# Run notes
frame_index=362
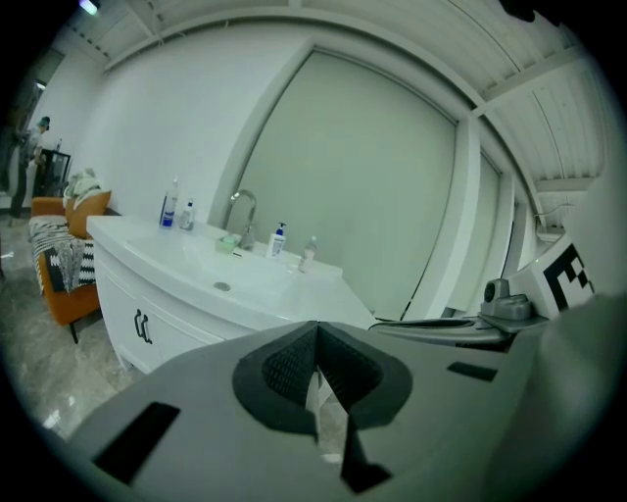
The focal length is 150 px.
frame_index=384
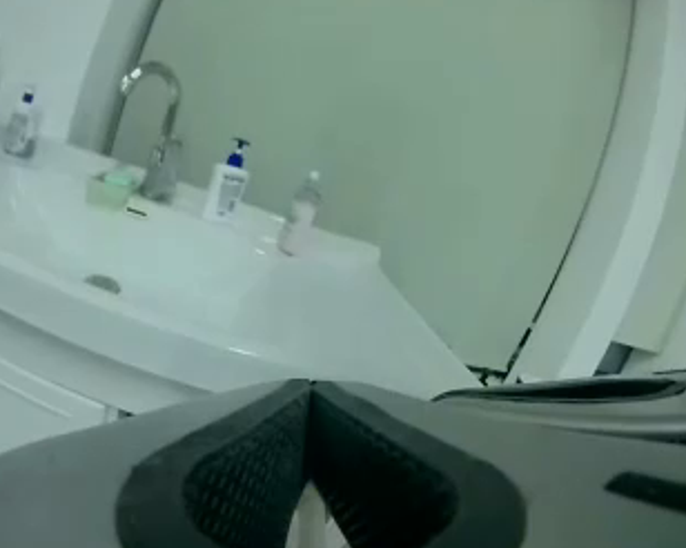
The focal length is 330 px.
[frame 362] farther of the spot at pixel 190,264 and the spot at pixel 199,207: the spot at pixel 199,207
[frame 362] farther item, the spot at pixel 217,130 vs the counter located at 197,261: the spot at pixel 217,130
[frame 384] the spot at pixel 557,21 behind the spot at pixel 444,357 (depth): 17.2 in
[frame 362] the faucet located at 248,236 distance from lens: 24.9 in
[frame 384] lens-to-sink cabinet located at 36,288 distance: 8.2 in
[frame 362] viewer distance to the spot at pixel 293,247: 36.5 in
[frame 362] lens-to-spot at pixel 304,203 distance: 35.0 in
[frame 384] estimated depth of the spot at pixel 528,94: 35.9 in
